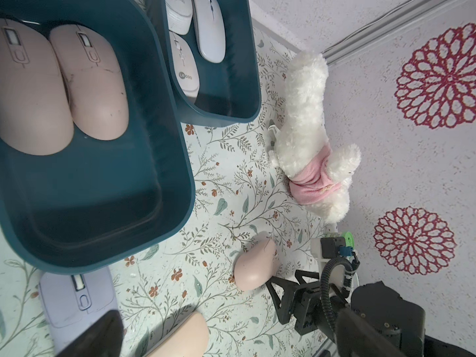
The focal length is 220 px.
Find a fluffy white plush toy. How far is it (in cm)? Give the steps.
Pixel: (317, 168)
Opposite edges: (285, 80), (339, 220)
Apparent size = sqrt((339 - 285)**2 + (220 - 80)**2) = 150 px
Physical size ~ 27.4 cm
Distance from the camera = focal length * physical size / apparent size = 220 * 27.4 / 150 = 40.2 cm
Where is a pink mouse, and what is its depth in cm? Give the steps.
Pixel: (255, 265)
Opposite edges: (235, 281), (274, 254)
Apparent size = sqrt((274 - 235)**2 + (281 - 254)**2) = 47 px
Physical size ~ 8.7 cm
Distance from the camera = focal length * physical size / apparent size = 220 * 8.7 / 47 = 40.7 cm
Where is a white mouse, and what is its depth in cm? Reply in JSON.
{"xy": [207, 17], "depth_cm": 36.0}
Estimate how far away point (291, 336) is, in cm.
46.3
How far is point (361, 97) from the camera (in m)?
0.646
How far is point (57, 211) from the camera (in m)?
0.227
